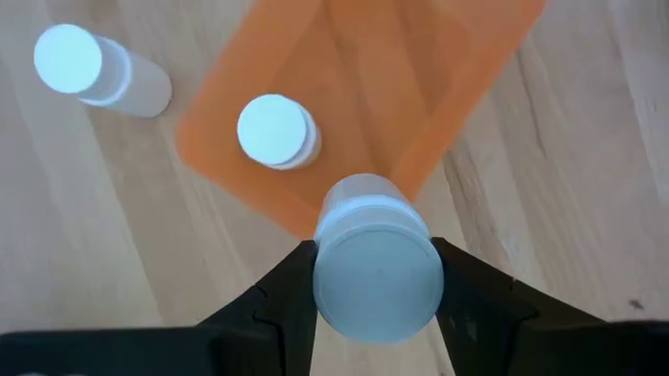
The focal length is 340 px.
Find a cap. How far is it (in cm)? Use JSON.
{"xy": [68, 52], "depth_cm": 16.2}
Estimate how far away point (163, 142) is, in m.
0.235
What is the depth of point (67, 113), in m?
0.235
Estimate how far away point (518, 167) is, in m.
0.232
